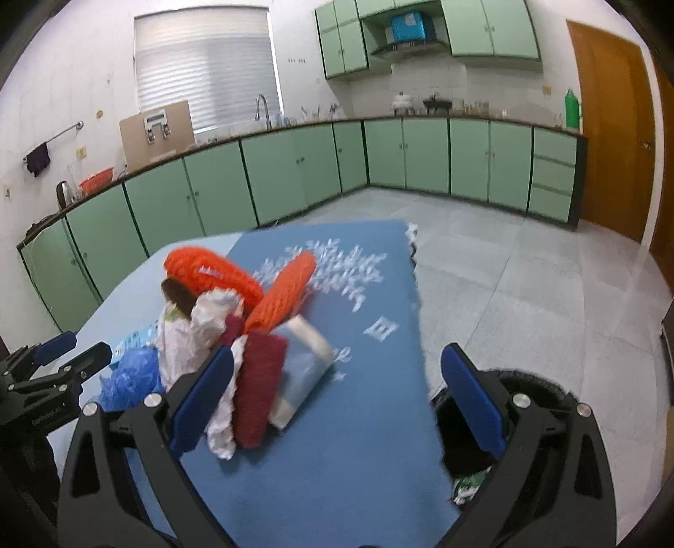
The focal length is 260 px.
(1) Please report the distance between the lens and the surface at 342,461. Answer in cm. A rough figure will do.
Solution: Close to 14 cm.
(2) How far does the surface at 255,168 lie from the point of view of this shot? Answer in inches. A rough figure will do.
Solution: Looks like 67 in.
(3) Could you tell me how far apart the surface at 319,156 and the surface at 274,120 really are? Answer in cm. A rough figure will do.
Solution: Looks like 69 cm.
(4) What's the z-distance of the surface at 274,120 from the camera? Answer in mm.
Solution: The camera is 2177 mm from the surface at 274,120.
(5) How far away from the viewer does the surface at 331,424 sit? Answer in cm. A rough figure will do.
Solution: About 17 cm.
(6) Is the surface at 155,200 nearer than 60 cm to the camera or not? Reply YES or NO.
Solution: NO
